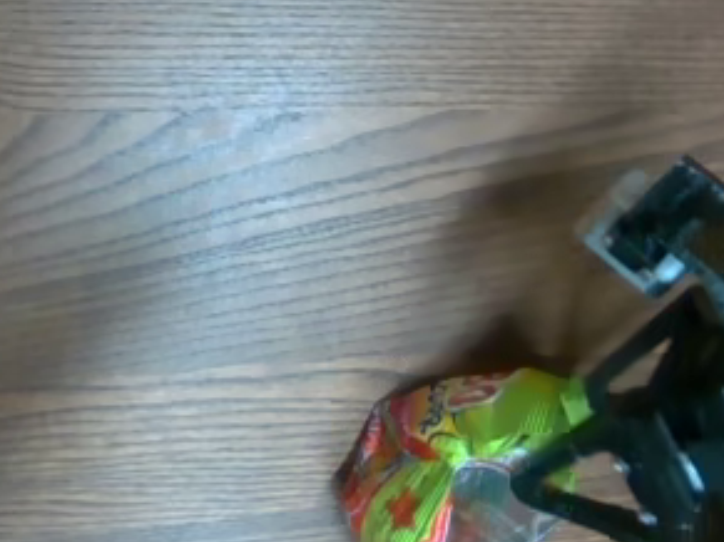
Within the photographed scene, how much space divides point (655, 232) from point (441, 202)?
0.394 feet

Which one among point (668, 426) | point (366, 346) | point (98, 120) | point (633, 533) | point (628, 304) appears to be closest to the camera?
point (668, 426)

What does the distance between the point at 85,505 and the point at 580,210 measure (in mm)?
284

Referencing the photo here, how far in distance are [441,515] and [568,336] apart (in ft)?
0.428

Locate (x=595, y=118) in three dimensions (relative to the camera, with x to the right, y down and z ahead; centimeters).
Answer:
(11.8, -7.9, 43.1)

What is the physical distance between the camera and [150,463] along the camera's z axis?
366mm

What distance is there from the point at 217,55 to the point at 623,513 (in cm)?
25.3

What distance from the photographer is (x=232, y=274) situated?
37.2cm

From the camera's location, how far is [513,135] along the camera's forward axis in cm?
41.6

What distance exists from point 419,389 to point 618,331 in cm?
11.5

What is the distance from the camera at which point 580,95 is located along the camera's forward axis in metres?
0.427

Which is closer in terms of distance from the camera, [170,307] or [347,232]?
[170,307]

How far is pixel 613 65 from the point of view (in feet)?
1.416

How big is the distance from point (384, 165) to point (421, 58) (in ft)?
0.181

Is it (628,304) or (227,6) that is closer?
(227,6)

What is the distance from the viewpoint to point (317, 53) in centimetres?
37.7

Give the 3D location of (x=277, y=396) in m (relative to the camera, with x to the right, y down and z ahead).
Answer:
(-0.041, 0.060, 0.385)

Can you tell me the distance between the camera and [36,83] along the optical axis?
334mm

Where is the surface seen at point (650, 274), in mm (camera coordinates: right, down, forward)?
(105, 1, 314)

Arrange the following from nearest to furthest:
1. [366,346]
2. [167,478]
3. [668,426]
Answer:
1. [668,426]
2. [167,478]
3. [366,346]

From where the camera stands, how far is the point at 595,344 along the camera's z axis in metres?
0.442

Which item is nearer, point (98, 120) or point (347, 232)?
point (98, 120)

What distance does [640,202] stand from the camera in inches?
12.41
